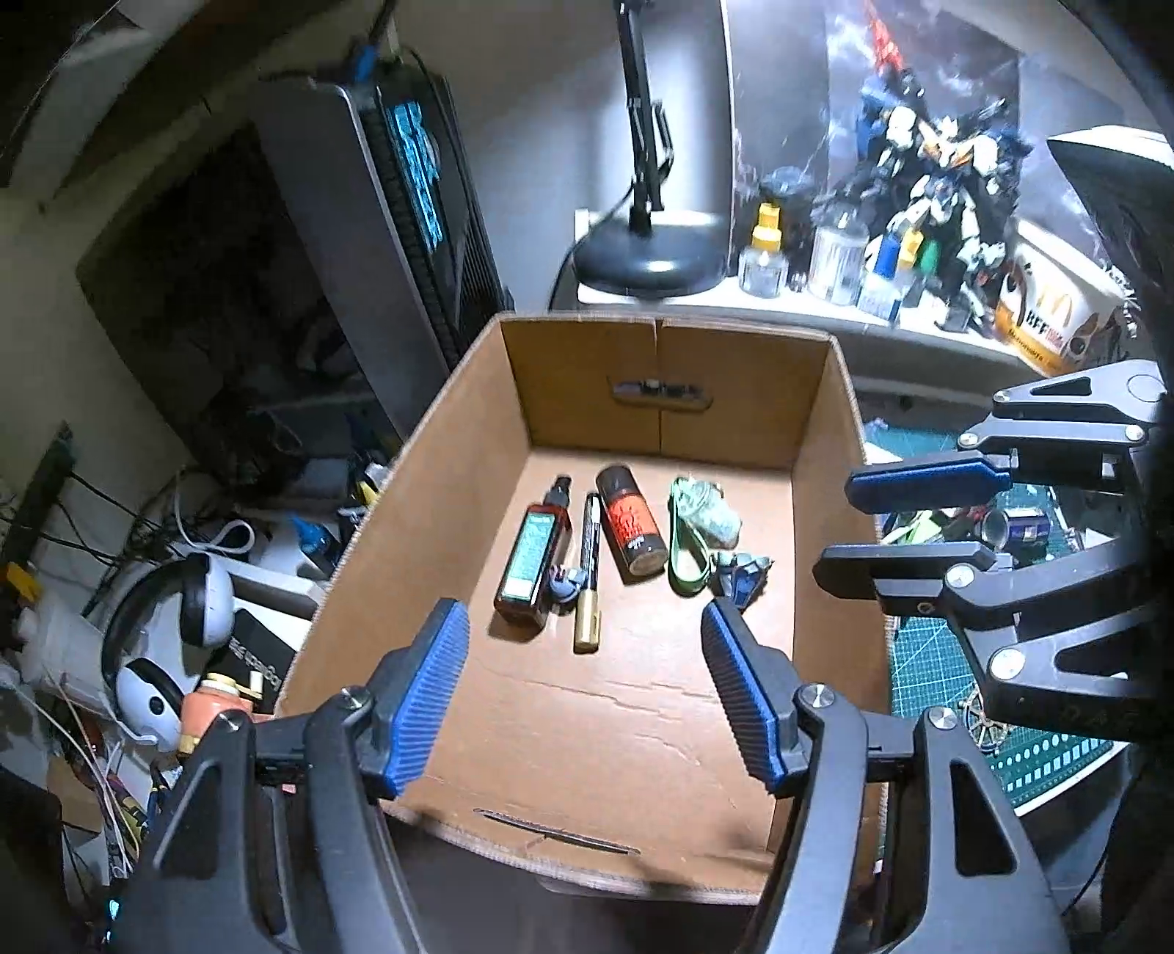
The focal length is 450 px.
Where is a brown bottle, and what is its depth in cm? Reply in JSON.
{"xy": [544, 534], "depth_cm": 34.9}
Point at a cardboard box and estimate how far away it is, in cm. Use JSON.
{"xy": [596, 770], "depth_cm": 26.8}
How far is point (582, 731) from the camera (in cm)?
28.7
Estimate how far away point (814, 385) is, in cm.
32.4
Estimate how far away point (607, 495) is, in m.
0.375
